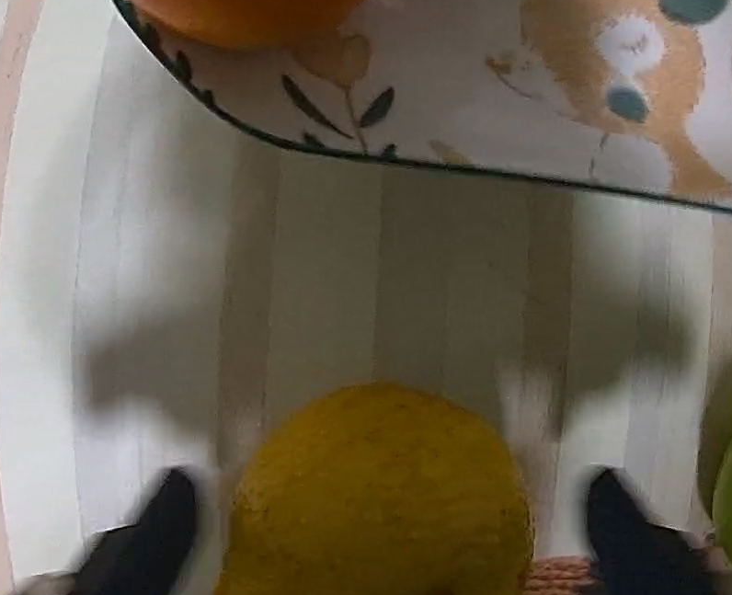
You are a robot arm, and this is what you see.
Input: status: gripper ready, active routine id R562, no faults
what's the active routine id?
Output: it's R562
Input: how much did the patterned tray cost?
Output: can't tell from the photo
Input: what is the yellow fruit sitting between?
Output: it's between the two dark gripper fingers.
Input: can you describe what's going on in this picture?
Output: a close-up wrist camera view looks down at a striped cloth, with a yellow fruit between two dark, blurry gripper fingers. at the top there's the edge of a patterned tray or plate with leaves and an animal-like design, and part of something orange shows there. a bit of something green peeks in at the right edge.
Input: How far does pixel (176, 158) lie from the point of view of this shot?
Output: ~14.0 cm
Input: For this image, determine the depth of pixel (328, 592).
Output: ~8.3 cm
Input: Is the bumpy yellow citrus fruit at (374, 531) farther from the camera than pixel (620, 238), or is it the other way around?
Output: pixel (620, 238)
